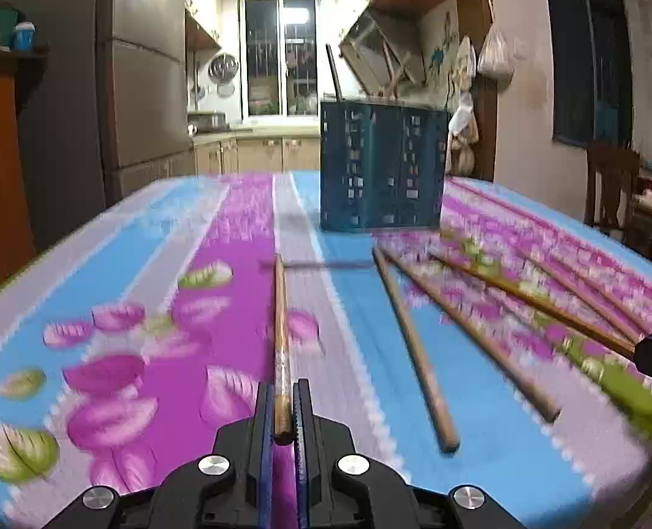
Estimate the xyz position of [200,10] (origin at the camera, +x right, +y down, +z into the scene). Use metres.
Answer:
(-0.831, -1.856, 2.159)

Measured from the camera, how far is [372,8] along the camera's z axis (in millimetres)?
2034

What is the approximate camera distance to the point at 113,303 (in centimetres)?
24.3

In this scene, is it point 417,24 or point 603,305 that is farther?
point 417,24

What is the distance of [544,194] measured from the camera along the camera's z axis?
168.2cm

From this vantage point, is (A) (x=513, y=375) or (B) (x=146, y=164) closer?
(A) (x=513, y=375)

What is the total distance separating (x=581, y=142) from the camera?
5.471ft

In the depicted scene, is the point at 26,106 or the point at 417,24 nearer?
the point at 26,106

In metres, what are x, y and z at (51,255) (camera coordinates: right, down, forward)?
(-0.299, -0.016, 0.336)

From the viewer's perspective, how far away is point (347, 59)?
10.833ft

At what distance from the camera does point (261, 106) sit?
140.15 inches

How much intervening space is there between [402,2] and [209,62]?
2097 millimetres

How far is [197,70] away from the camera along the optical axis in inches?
125.59

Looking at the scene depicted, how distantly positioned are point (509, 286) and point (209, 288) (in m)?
0.240

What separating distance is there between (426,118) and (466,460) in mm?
340

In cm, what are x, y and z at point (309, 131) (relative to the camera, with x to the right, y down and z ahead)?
(-12.8, -118.3, 320.6)

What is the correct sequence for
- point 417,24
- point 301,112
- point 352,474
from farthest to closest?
point 301,112
point 417,24
point 352,474

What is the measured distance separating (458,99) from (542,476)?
6.545ft

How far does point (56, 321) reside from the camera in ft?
0.697

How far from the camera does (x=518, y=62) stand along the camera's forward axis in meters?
1.431

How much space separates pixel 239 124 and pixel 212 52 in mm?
813

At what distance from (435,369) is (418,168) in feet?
0.857

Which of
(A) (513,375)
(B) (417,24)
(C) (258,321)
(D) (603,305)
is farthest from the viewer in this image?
(B) (417,24)
